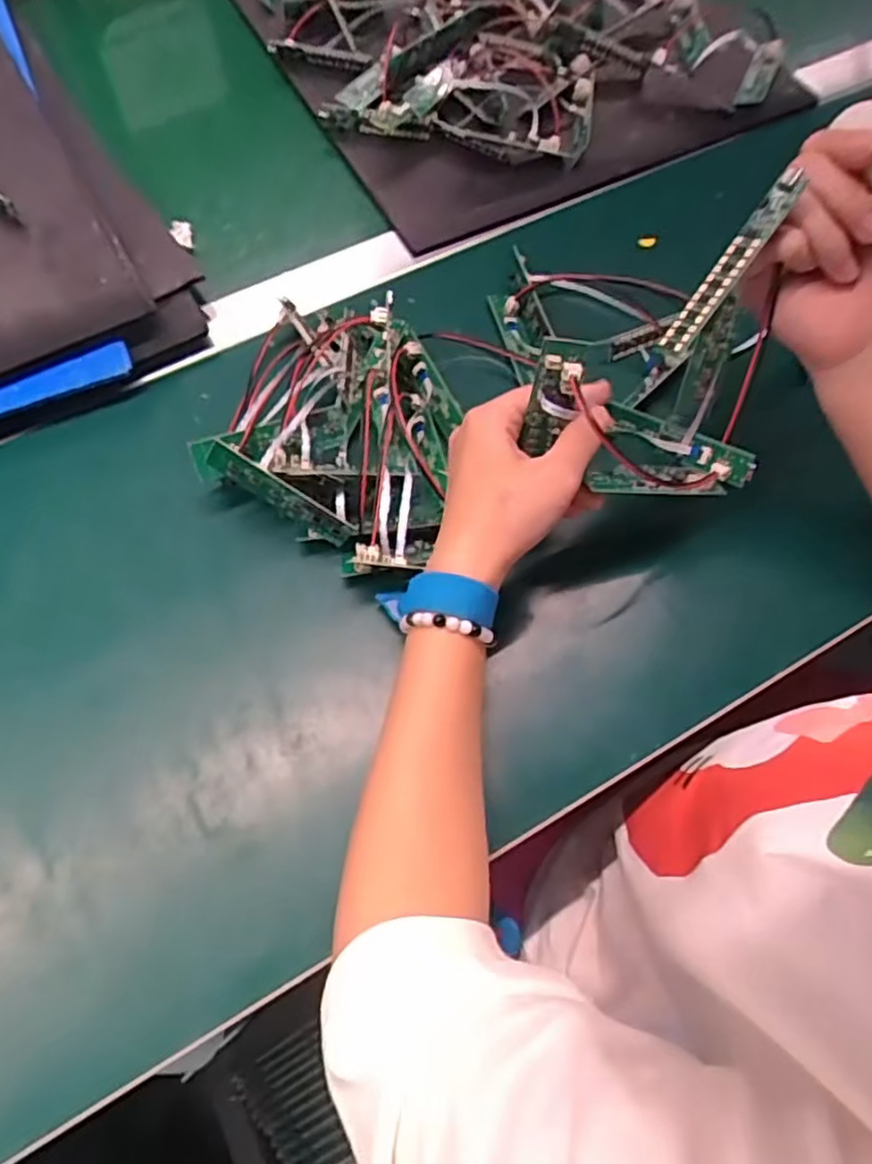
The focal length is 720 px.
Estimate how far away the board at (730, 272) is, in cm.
30.6
